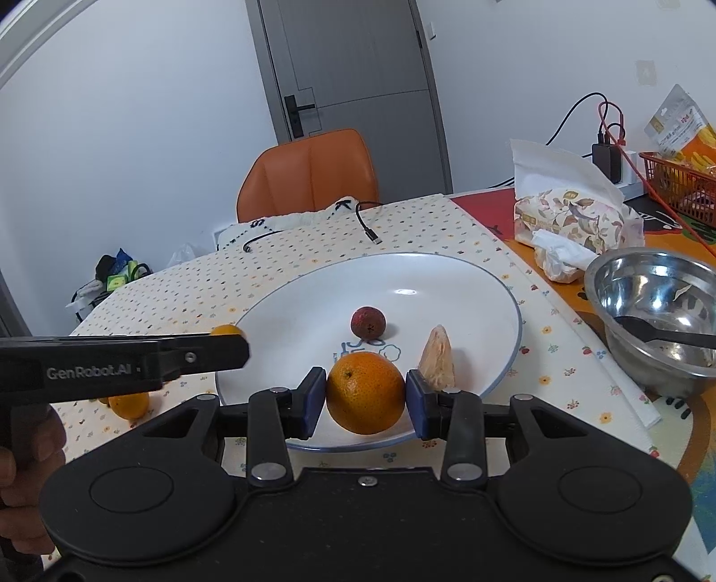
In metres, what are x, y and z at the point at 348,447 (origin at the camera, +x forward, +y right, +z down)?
(0.119, -0.008, 0.058)

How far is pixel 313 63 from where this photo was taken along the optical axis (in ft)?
4.541

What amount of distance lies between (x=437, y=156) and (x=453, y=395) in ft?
6.011

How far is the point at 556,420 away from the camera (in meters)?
0.073

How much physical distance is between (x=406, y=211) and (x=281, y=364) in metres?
0.368

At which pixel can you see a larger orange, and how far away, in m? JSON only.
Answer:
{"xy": [365, 393], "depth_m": 0.123}

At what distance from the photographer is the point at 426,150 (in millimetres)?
1686

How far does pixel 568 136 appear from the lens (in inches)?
28.74

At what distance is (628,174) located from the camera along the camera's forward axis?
40.7cm

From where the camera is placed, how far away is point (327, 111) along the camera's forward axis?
151.6 centimetres

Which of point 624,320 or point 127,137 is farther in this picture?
point 127,137

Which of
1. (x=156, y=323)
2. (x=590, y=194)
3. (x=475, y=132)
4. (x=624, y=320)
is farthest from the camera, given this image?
(x=475, y=132)

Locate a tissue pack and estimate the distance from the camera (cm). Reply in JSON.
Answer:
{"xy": [568, 224], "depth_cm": 28.0}

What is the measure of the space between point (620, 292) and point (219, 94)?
1843 mm

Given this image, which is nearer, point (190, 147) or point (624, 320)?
point (624, 320)

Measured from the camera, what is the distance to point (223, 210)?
1675 mm

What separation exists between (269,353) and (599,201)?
0.326m

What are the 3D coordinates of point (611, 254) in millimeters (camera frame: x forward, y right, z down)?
(201, 183, -30)

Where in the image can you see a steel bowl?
(658,314)

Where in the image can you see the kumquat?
(227, 330)

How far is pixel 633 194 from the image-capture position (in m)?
0.423
